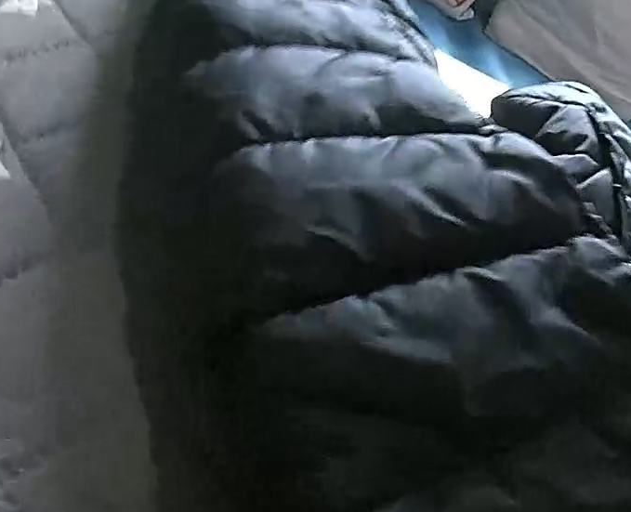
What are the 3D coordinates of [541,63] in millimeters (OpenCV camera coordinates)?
(634, -587, 1523)

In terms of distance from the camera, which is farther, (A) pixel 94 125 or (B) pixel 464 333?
(A) pixel 94 125

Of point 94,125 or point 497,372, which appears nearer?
point 497,372

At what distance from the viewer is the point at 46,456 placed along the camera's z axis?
0.142 meters

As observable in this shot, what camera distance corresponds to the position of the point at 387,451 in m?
0.114

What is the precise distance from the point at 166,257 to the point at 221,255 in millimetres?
71

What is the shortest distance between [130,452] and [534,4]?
5.554 feet

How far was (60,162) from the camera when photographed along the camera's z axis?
0.205 metres

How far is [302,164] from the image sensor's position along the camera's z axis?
140 millimetres

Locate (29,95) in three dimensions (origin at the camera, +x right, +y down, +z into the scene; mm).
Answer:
(-121, -74, 219)

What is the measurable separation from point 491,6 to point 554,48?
0.218 meters

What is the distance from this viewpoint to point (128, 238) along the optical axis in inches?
7.75

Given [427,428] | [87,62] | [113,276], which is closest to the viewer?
[427,428]

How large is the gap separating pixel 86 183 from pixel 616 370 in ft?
0.611

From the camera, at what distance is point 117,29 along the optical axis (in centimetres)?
26.7

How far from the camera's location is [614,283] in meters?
0.133

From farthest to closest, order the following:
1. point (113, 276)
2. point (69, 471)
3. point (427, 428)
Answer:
point (113, 276), point (69, 471), point (427, 428)

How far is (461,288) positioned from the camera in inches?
5.07

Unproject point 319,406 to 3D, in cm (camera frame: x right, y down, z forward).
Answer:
(0.1, 3.1, 11.6)

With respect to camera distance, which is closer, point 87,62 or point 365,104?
point 365,104

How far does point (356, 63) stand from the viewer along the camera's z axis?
0.175 metres

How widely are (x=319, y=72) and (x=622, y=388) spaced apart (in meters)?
0.122

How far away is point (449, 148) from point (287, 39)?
6.6cm
